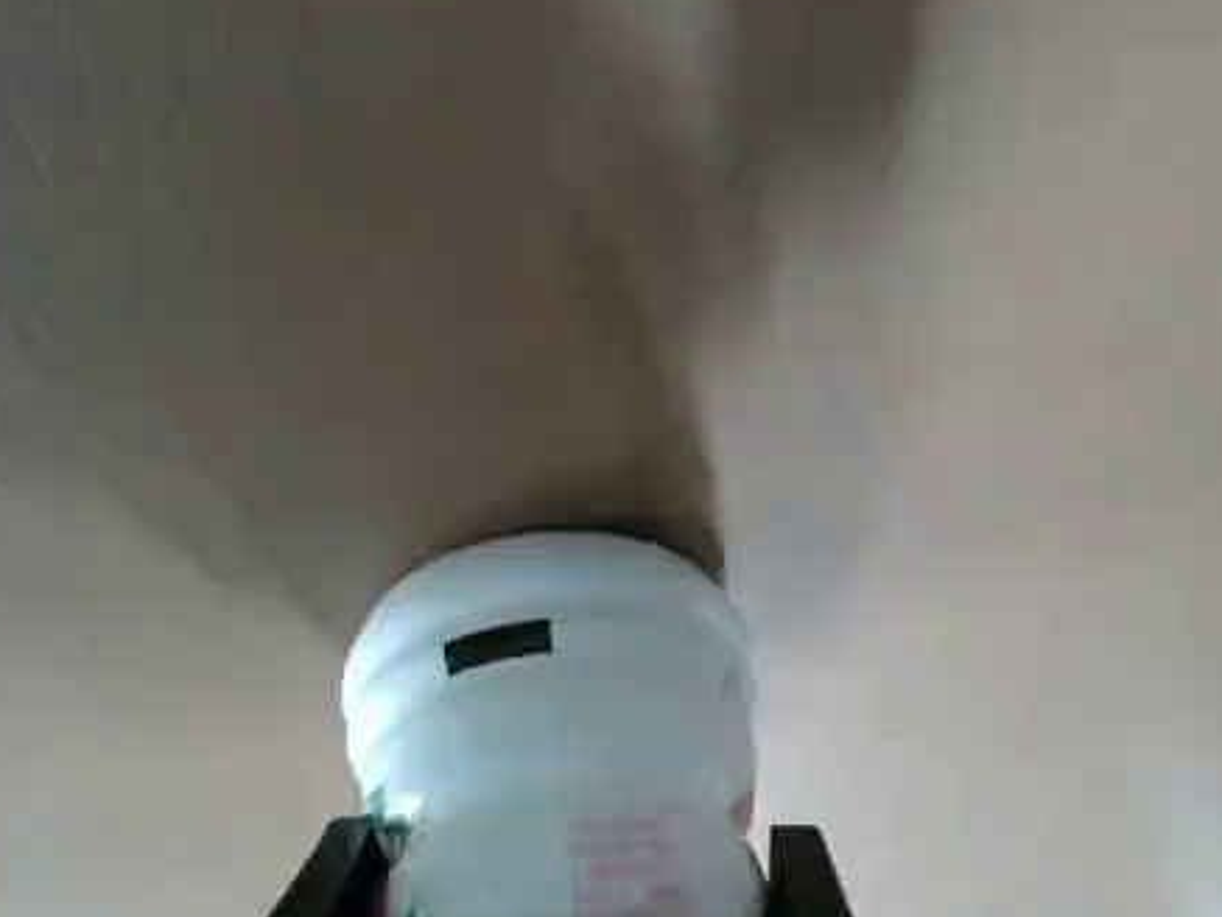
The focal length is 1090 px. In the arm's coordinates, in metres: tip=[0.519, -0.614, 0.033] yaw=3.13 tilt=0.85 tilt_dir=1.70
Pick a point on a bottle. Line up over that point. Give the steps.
Bottle: pixel (566, 809)
Going straight down, the gripper lands at: (554, 642)
Offset right in the image ≈ 0.000 m
Offset up in the image ≈ 0.029 m (as if seen from straight overhead; perspective puts the point's pixel below the landing spot)
Image right, in the arm's axes = (cos(yaw), sin(yaw)) = (cos(3.13), sin(3.13)) = (-1.000, 0.012)
Image up, in the arm's axes = (-sin(yaw), cos(yaw)) = (-0.012, -1.000)
Move = offset right × image right + offset up × image up = 0.000 × (-1.000, 0.012) + 0.029 × (-0.012, -1.000) = (0.000, -0.029) m
Goal = tip + move = (0.519, -0.614) + (0.000, -0.029) = (0.519, -0.643) m
Distance to move = √(0.000² + (-0.029)²) = 0.029 m
Already lined up (within 0.02 m)? 0.029 ≥ 0.02, so no
